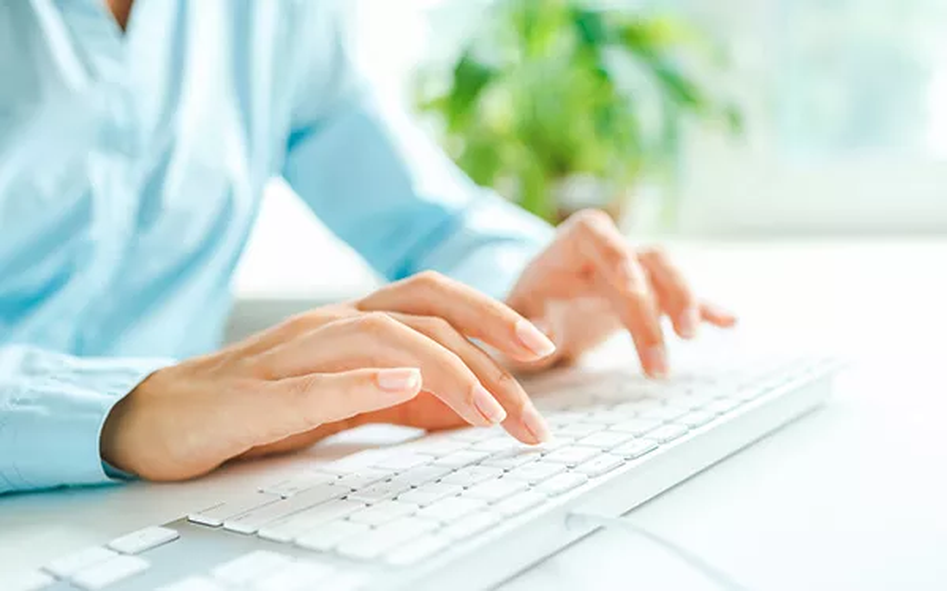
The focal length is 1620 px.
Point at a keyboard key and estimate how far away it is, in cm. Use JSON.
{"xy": [283, 508], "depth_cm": 49.9}
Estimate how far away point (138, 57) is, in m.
0.738
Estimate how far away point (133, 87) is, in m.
0.726
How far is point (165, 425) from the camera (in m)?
0.566
